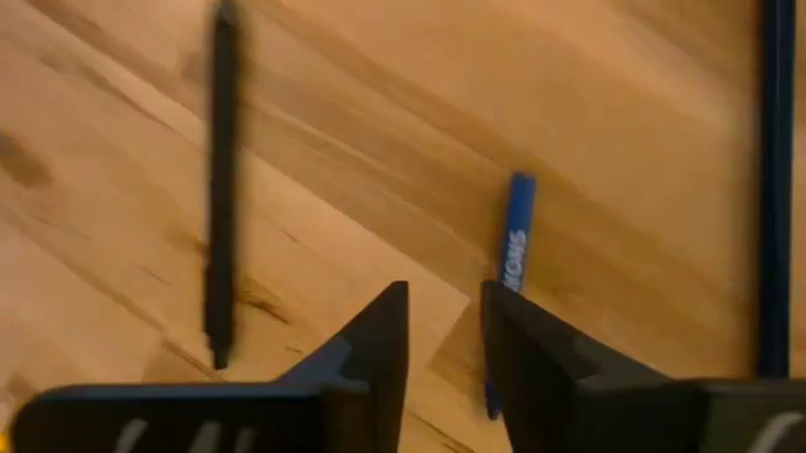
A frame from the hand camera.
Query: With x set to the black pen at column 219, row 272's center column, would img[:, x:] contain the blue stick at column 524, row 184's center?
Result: Yes.
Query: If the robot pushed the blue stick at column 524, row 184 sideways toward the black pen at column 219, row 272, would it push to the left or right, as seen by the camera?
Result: Left.
